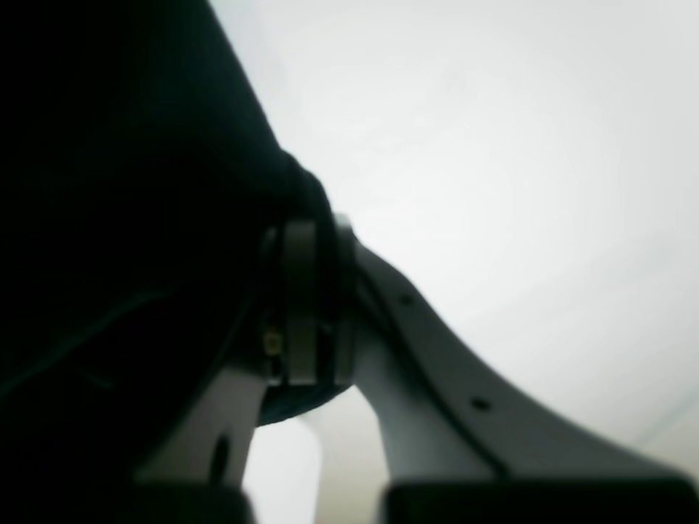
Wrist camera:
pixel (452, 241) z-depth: 0.656 m
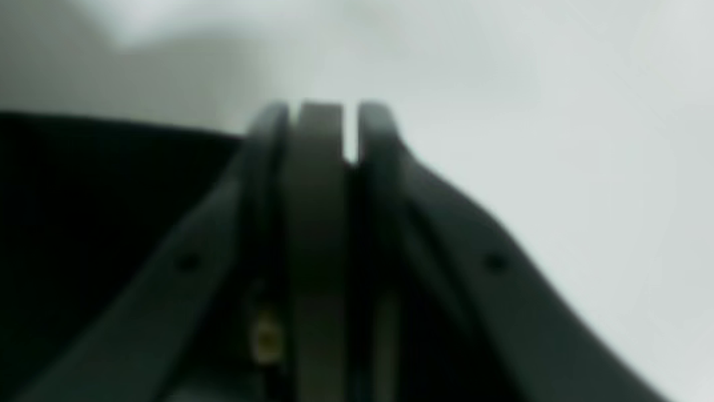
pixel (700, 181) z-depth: 0.190 m
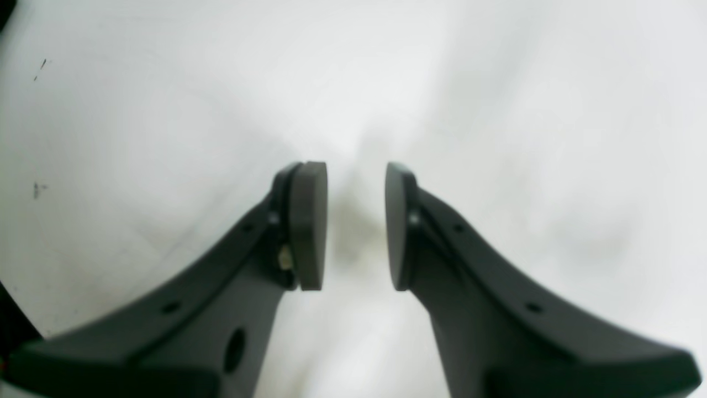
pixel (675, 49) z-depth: 0.158 m
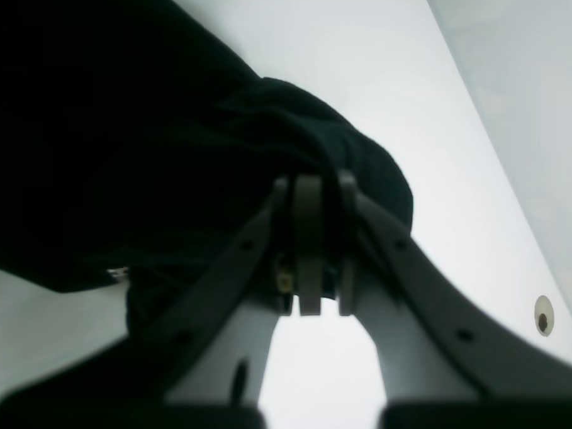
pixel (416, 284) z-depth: 0.067 m
